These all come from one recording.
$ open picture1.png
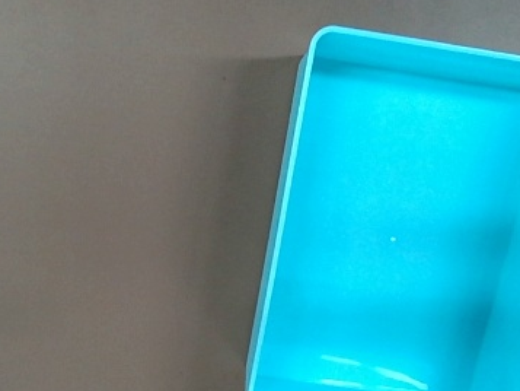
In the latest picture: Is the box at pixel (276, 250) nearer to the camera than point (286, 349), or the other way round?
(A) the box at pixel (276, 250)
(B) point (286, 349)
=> A
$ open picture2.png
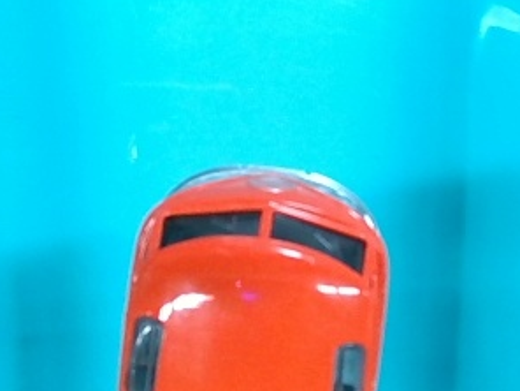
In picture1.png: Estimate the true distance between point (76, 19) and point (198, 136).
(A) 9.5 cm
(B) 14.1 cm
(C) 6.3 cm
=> B
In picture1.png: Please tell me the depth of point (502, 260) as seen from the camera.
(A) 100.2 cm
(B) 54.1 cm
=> B
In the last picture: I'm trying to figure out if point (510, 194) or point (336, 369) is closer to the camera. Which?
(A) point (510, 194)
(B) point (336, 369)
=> B
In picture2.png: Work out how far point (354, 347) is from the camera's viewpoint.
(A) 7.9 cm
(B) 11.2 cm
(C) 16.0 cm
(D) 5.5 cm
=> B
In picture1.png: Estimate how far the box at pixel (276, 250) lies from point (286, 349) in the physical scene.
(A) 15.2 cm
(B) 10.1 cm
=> A
